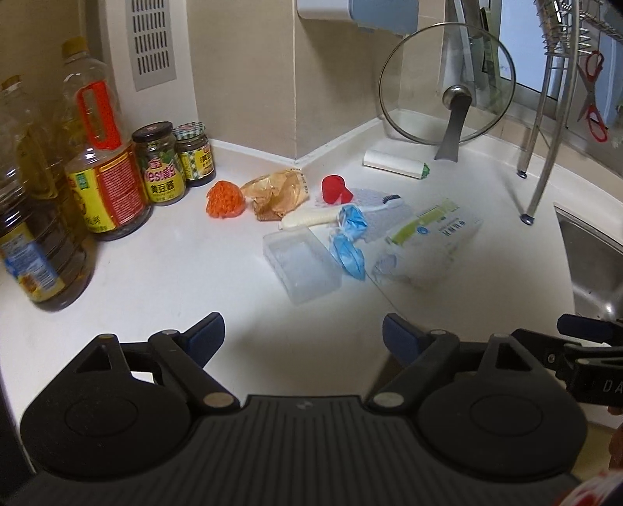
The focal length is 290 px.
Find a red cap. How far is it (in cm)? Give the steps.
Pixel: (335, 190)
Edge pixels: (321, 192), (346, 187)
Size in pixels = sqrt((346 - 321)^2 + (192 - 187)^2) = 25 px
Physical size: about 3.5 cm
Distance from the camera = focal length * physical size / size in pixels = 290 * 3.5 / 25 = 40.6 cm
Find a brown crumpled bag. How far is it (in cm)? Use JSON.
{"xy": [278, 191], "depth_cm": 35.5}
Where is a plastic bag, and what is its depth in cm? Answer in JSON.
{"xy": [436, 234], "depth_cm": 32.9}
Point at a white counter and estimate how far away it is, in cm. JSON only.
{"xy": [155, 273], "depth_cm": 31.5}
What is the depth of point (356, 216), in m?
0.340
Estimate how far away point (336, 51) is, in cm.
36.3
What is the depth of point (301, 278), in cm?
30.9
